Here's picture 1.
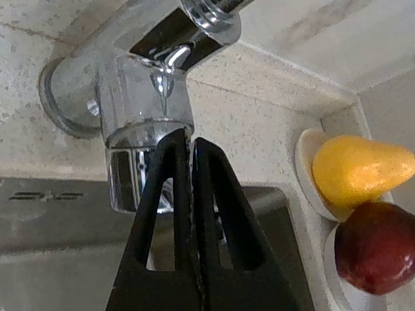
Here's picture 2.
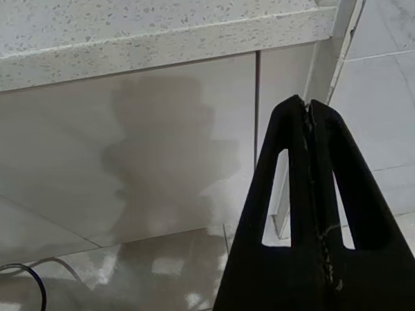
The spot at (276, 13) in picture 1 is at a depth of 32.8cm.
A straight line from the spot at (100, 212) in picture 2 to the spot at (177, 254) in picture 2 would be 47.9cm long.
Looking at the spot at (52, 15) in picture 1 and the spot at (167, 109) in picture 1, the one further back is the spot at (52, 15) in picture 1.
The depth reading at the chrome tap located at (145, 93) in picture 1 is 19.8cm.
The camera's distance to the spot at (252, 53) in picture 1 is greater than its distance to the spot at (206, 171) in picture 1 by 24.7cm.
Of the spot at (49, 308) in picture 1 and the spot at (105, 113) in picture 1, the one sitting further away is the spot at (49, 308) in picture 1.
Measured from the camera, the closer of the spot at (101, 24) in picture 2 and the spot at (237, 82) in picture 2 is the spot at (101, 24) in picture 2.
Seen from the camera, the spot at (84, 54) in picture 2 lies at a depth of 33.2cm.
